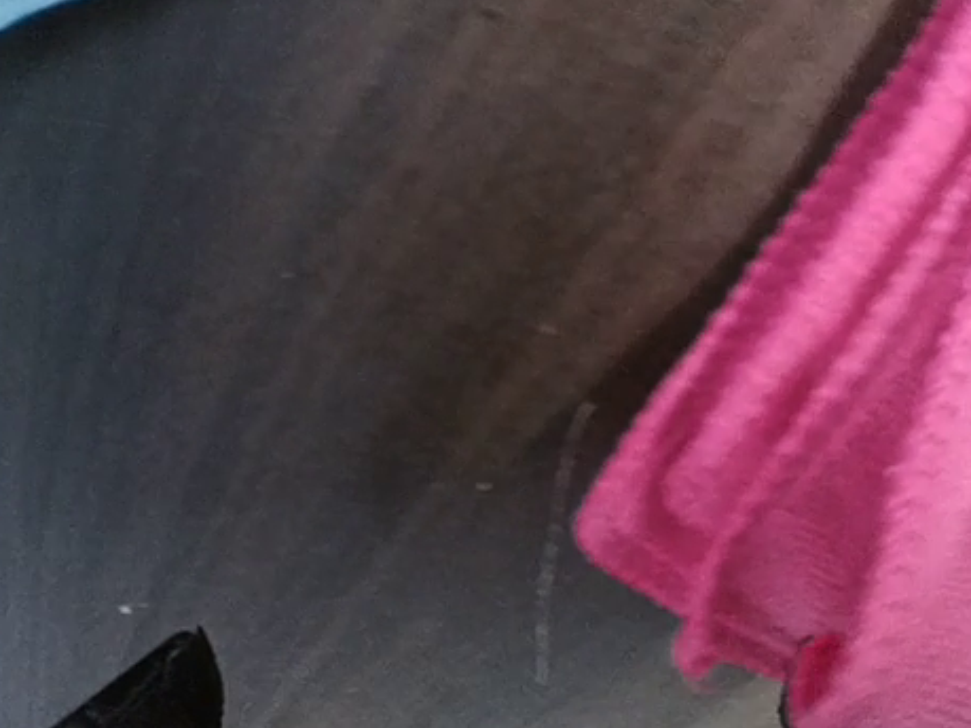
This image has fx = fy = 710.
Question: Left or right: which lateral move takes the gripper toward the pink towel @ (883, 492)? Return JSON.
Answer: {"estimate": "right"}

Question: Gripper should approach the pink towel @ (883, 492). Up or down in the image? Return JSON.
Answer: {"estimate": "up"}

